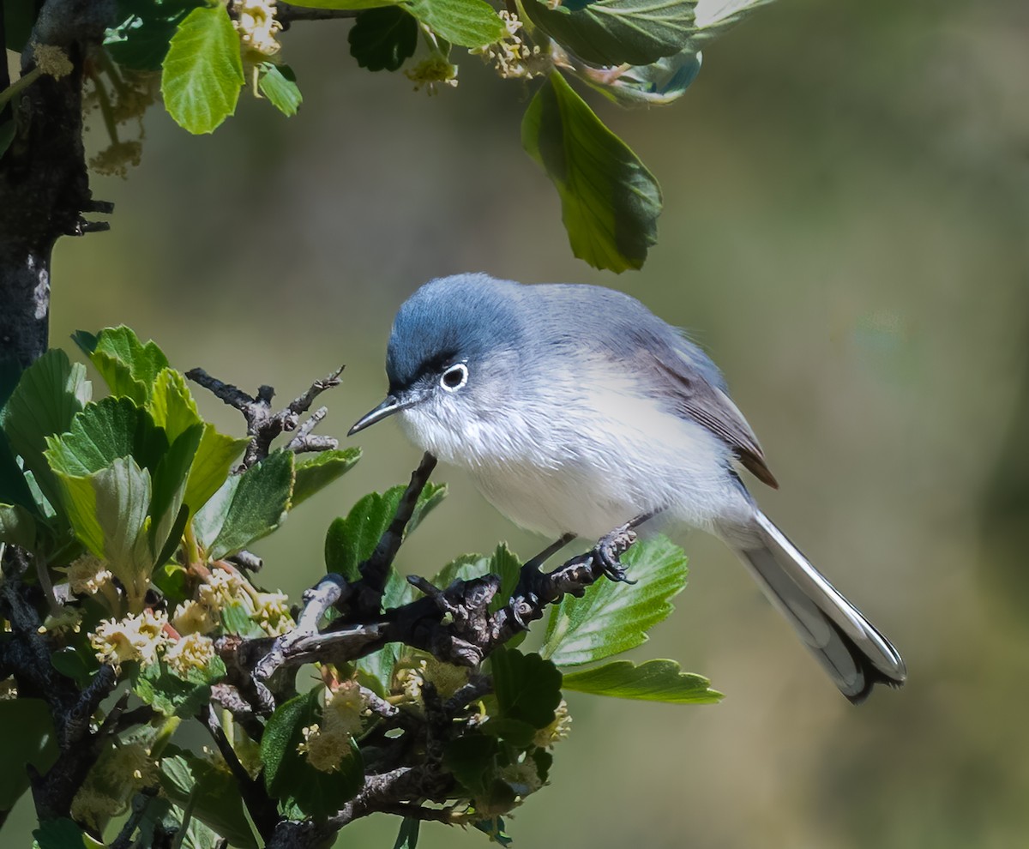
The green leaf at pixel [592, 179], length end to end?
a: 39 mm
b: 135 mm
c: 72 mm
a
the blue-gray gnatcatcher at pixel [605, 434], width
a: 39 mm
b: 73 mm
a
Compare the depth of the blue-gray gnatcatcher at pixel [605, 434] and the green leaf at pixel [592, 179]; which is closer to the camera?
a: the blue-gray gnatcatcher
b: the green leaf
b
